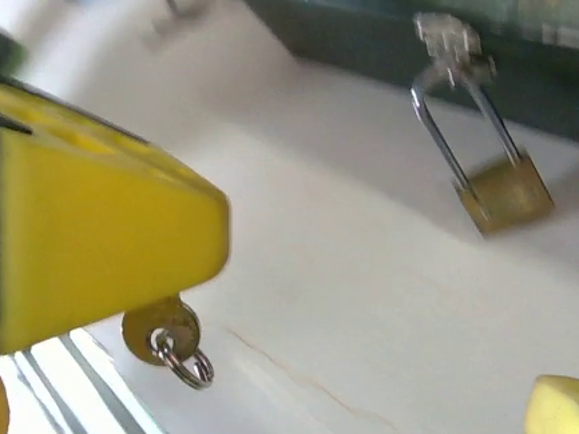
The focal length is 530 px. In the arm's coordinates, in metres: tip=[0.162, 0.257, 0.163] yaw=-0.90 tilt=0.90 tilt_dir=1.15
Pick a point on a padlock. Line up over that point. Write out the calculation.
Padlock: at (504, 194)
Going straight down, the gripper lands at: (448, 385)
Offset right in the picture: about 0.034 m
Offset up in the picture: about 0.072 m
Picture right, in the arm's axes = (cos(yaw), sin(yaw)) = (cos(-0.90), sin(-0.90)) = (0.622, -0.783)
Picture up, in the arm's axes = (-sin(yaw), cos(yaw)) = (0.783, 0.622)
Move = offset right * picture right + offset up * picture up = 0.034 * (0.622, -0.783) + 0.072 * (0.783, 0.622) = (0.078, 0.018) m
Target = tip + move = (0.162, 0.257) + (0.078, 0.018) = (0.240, 0.275) m
Distance to move = sqrt(0.078^2 + 0.018^2) = 0.080 m
Lined up before the move (within 0.02 m)? 0.080 >= 0.02, so no
